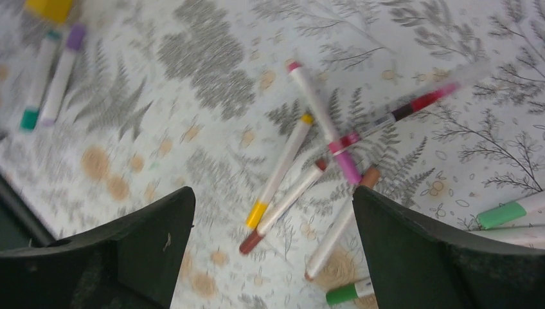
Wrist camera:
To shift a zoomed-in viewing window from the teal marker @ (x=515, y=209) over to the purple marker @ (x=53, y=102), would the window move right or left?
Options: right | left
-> left
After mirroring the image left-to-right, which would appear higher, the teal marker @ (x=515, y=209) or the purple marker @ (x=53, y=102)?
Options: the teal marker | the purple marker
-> the purple marker
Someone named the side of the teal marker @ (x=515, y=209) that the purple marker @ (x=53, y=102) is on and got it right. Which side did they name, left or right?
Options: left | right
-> left
